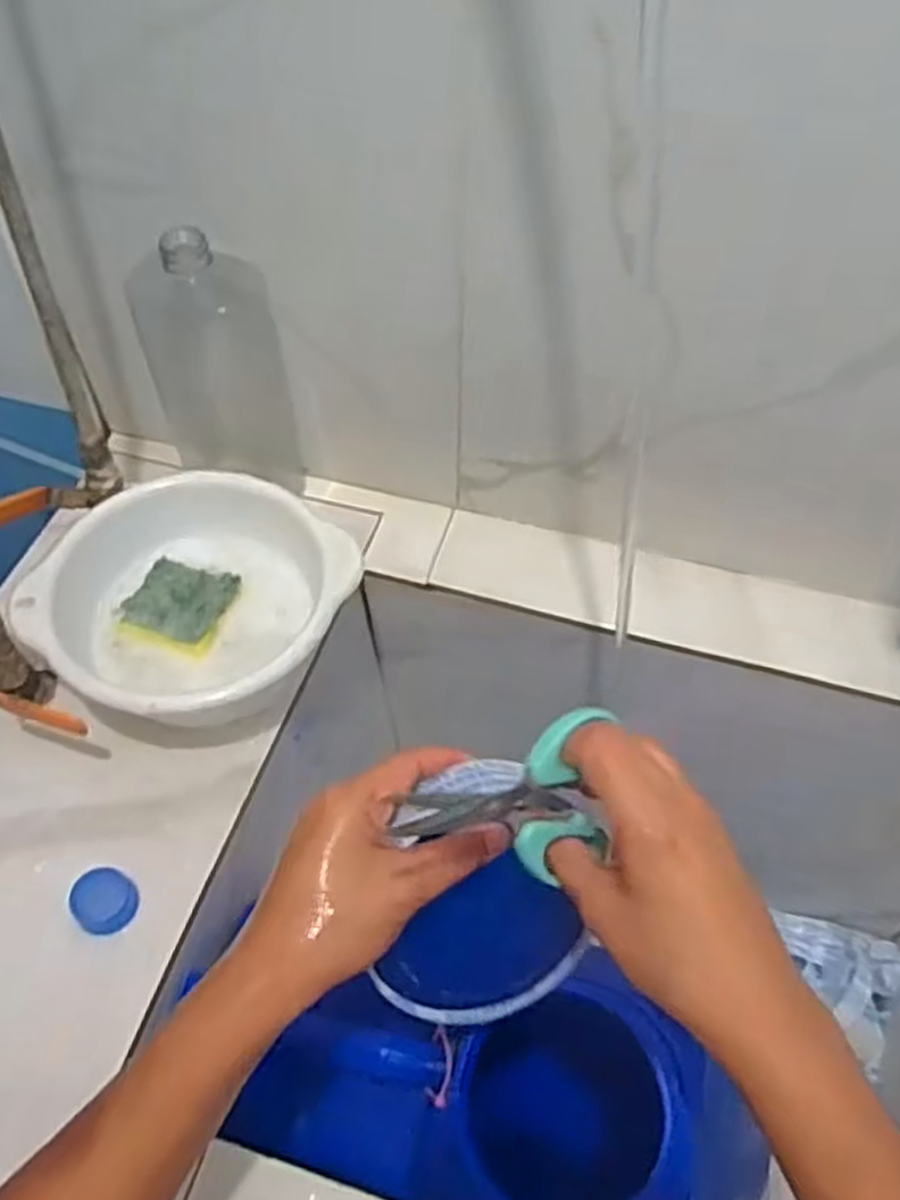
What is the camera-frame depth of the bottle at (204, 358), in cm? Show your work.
Edges: (178, 224), (242, 473)
Physical size across the view: about 19.6 cm
Size in pixels = sqrt((242 - 178)^2 + (473 - 224)^2) = 257 px
Focal length: about 900 px
Distance from the camera = focal length * physical size / size in pixels = 900 * 19.6 / 257 = 68.6 cm
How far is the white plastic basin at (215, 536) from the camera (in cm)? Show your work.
Edges: (281, 486), (82, 700)
Physical size across the view: about 21.2 cm
Size in pixels = sqrt((281 - 82)^2 + (700 - 486)^2) = 292 px
Distance from the camera = focal length * physical size / size in pixels = 900 * 21.2 / 292 = 65.3 cm
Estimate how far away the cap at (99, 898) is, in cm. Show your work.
Edges: (67, 902), (140, 902)
Physical size across the view: about 4.6 cm
Size in pixels = 140 - 67 = 73 px
Distance from the camera = focal length * physical size / size in pixels = 900 * 4.6 / 73 = 56.7 cm
